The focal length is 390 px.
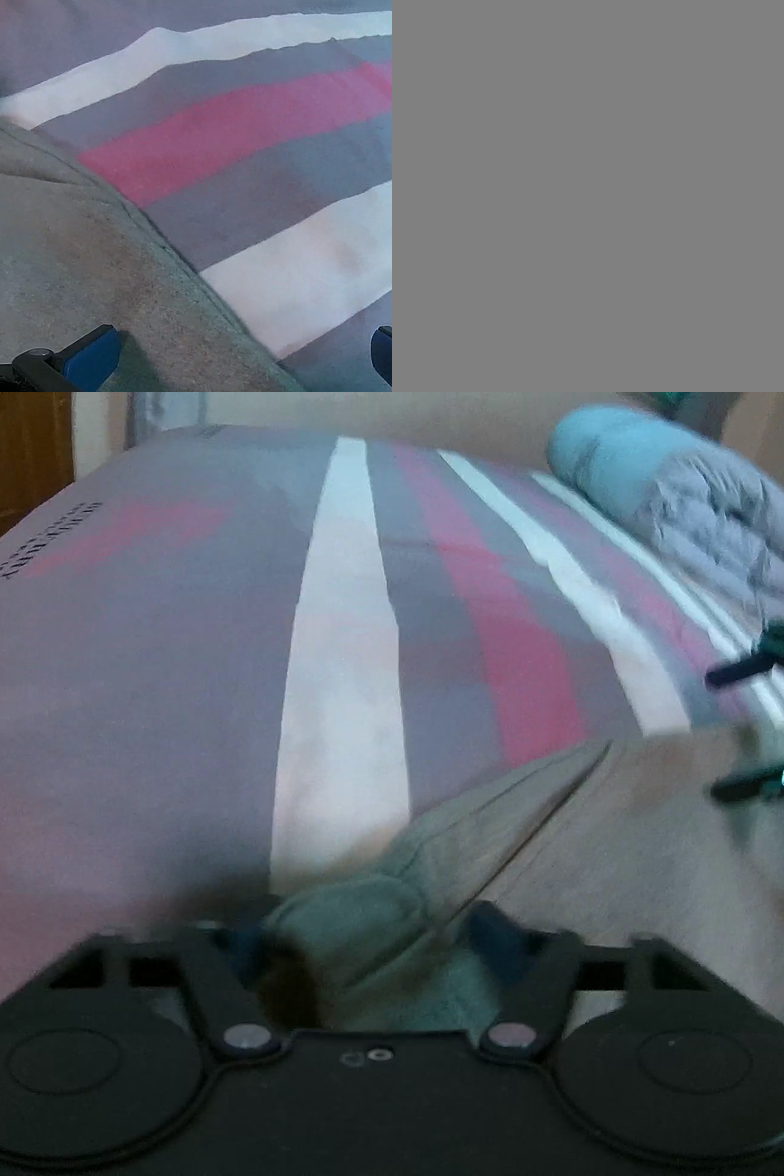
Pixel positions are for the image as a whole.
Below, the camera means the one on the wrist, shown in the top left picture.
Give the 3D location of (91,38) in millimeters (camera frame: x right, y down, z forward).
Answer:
(-82, -121, 275)

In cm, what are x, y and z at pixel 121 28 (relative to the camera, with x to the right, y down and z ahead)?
(-6.1, -13.2, 28.4)

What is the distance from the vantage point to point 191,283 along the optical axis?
15.3 cm

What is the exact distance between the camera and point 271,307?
147 mm

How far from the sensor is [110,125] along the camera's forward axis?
0.213 m

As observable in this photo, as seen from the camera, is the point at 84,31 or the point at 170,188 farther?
the point at 84,31

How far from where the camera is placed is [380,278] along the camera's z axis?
15.4 cm

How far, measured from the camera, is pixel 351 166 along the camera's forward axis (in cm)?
19.4

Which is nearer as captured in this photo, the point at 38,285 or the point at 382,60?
the point at 38,285

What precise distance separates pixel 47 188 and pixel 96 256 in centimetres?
5.0

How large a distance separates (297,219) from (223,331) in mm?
65

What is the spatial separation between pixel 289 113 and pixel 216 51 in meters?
0.079

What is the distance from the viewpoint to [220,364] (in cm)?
12.9

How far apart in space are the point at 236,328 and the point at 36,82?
0.207 meters

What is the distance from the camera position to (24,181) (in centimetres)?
18.9

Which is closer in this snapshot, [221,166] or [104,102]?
[221,166]

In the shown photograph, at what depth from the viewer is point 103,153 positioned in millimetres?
200
